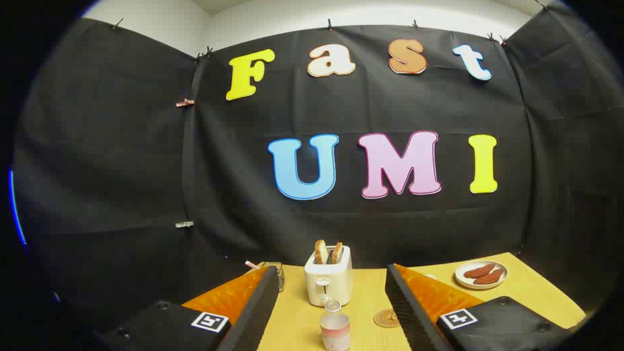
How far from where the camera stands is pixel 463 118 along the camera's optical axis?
830mm

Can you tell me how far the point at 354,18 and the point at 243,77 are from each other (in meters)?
0.81

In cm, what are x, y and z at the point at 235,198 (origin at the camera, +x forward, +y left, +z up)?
(99.2, 36.4, -12.5)

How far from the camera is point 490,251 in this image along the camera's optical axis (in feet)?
2.51

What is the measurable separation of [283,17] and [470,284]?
6.213 feet

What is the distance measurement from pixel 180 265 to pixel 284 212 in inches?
26.50

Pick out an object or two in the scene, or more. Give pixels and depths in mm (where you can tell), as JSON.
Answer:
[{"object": "white toaster", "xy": [328, 283], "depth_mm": 521}, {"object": "round brown coaster", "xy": [386, 318], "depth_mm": 437}, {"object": "clear glass cup", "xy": [277, 273]}, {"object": "small clear bottle", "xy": [335, 329]}, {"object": "white plate", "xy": [481, 275], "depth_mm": 502}]

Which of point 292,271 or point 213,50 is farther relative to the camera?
point 213,50

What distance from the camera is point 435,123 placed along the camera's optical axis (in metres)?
0.85

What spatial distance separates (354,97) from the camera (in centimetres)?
92.6

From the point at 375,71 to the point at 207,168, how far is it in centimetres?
100.6

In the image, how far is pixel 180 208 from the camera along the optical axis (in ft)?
3.31

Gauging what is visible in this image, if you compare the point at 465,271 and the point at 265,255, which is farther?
the point at 265,255

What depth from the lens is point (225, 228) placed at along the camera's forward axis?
1006 millimetres

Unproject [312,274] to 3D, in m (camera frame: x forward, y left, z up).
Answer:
(0.539, 0.004, -0.307)

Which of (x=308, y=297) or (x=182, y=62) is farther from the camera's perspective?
(x=182, y=62)

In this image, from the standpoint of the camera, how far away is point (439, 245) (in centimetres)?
81.9

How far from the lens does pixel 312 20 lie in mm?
1059
